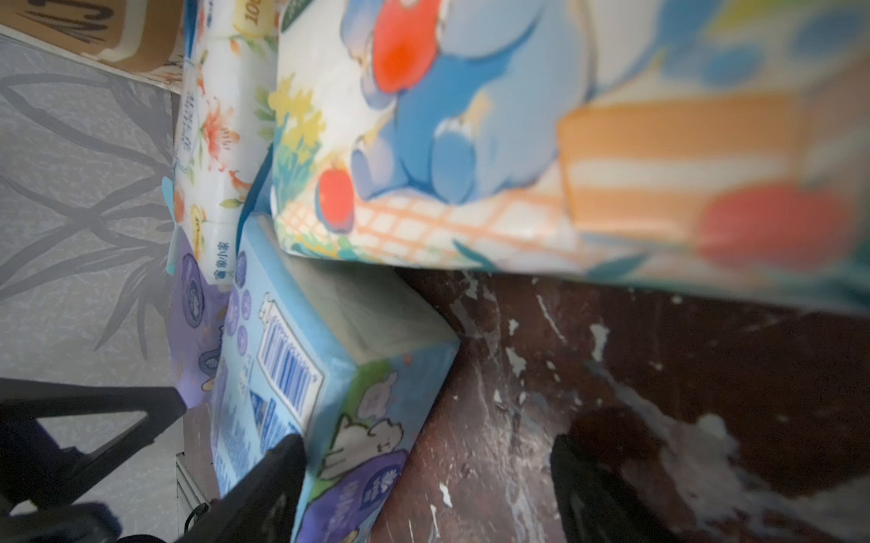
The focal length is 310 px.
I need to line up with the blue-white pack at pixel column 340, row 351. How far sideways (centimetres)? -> left 2.5cm
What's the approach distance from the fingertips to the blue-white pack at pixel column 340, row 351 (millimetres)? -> 7mm
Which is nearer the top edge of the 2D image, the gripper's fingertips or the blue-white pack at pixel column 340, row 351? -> the blue-white pack at pixel column 340, row 351
